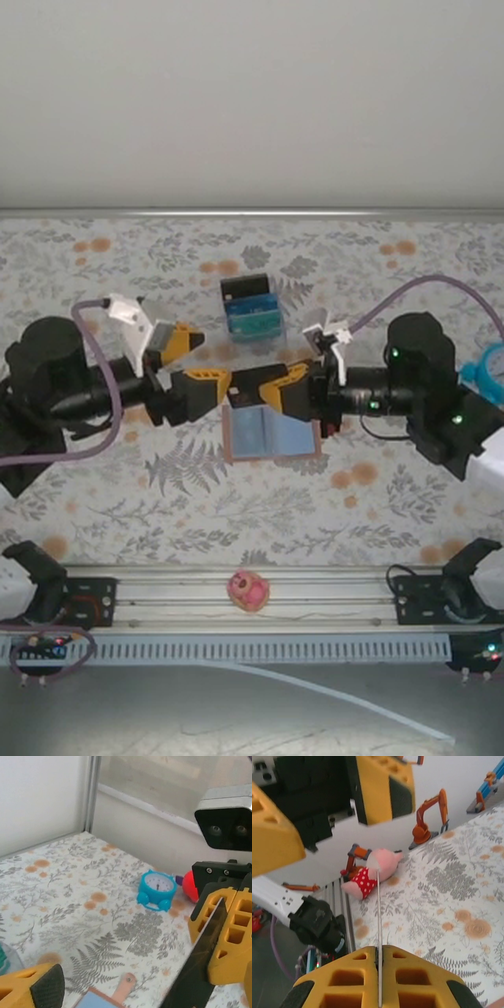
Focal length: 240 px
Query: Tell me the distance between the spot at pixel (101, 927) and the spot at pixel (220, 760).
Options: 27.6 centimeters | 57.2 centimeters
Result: 57.2 centimeters
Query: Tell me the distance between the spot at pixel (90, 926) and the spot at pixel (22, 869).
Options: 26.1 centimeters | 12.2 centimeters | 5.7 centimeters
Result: 26.1 centimeters
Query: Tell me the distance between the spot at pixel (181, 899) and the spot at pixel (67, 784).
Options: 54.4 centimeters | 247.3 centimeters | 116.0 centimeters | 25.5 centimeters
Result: 54.4 centimeters
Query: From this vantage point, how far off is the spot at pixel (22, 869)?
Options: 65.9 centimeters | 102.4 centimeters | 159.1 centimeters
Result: 65.9 centimeters
